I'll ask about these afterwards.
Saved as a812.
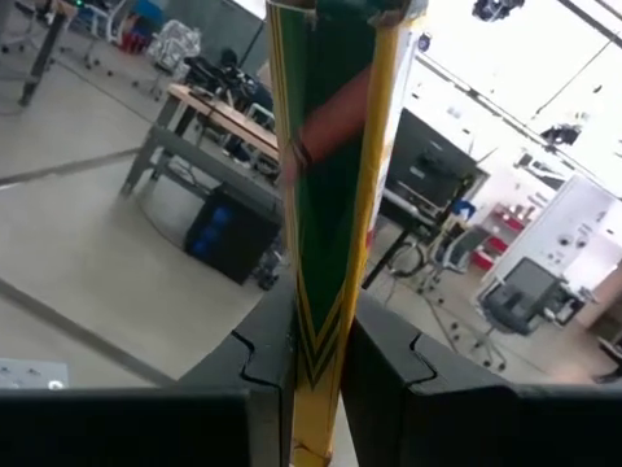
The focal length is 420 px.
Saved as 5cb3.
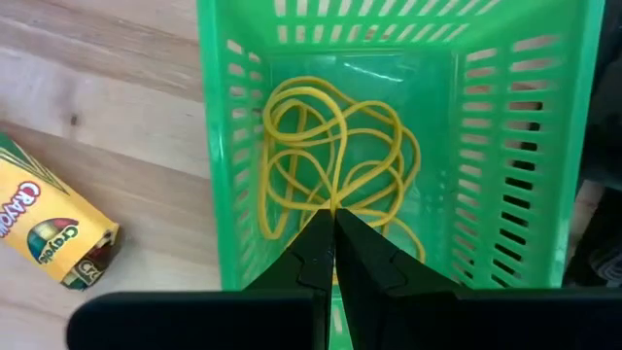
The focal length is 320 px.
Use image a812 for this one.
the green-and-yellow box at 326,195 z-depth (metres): 0.07
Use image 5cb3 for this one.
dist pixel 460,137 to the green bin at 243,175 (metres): 0.10
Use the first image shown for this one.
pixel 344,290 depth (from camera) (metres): 0.08
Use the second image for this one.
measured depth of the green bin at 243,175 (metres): 0.11
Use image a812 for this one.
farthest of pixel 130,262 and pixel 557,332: pixel 557,332
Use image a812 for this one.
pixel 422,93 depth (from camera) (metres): 4.63
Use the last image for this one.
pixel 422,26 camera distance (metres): 0.12
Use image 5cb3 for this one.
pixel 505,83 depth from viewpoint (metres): 0.12
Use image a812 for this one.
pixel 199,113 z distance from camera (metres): 2.92
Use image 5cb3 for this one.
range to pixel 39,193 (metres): 0.13
